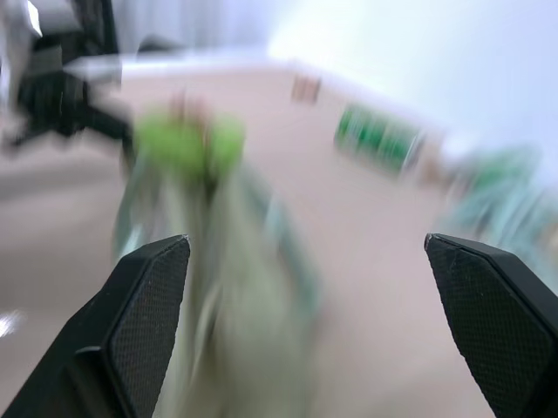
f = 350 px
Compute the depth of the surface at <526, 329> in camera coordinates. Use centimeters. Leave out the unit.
6.2
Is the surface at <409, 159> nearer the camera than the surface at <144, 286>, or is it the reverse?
surface at <144, 286>
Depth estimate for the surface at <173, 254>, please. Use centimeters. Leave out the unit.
8.8
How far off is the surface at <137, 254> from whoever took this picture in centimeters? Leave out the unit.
7.8
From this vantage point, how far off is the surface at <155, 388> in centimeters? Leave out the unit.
7.4
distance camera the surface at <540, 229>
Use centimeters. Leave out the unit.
45.7
